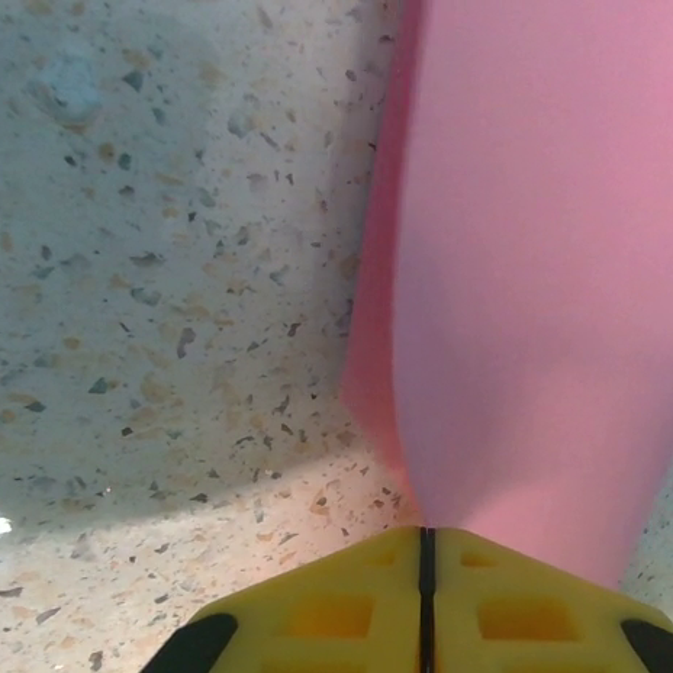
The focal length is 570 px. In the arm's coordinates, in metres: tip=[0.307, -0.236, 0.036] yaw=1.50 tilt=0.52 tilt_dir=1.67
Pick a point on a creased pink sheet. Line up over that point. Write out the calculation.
Creased pink sheet: pixel (583, 160)
Going straight down, the gripper lands at: (367, 477)
Offset right in the image ≈ 0.048 m
Offset up in the image ≈ 0.060 m
Image right, in the arm's axes = (cos(yaw), sin(yaw)) = (cos(1.50), sin(1.50)) = (0.071, 0.997)
Image up, in the arm's axes = (-sin(yaw), cos(yaw)) = (-0.997, 0.071)
Move = offset right · image right + offset up · image up = 0.048 · (0.071, 0.997) + 0.060 · (-0.997, 0.071) = (-0.056, 0.052) m
Target = tip + move = (0.307, -0.236) + (-0.056, 0.052) = (0.251, -0.184) m
Distance to move = √((-0.056)² + 0.052²) = 0.076 m
Already lined up (within 0.02 m)? 0.076 ≥ 0.02, so no
